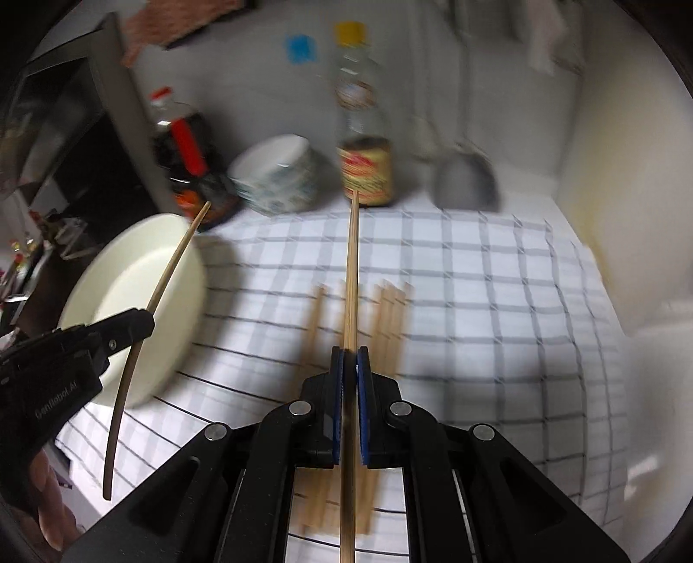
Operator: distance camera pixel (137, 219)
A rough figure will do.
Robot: approximately 42 cm
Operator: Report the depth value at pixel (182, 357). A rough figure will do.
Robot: approximately 26 cm
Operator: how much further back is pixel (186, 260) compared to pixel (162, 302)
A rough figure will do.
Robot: approximately 4 cm
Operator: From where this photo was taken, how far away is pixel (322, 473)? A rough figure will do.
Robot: approximately 17 cm
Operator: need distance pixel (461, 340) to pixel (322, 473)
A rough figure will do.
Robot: approximately 17 cm
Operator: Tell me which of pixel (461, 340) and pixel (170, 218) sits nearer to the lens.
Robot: pixel (461, 340)
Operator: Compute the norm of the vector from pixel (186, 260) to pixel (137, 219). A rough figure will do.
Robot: approximately 35 cm
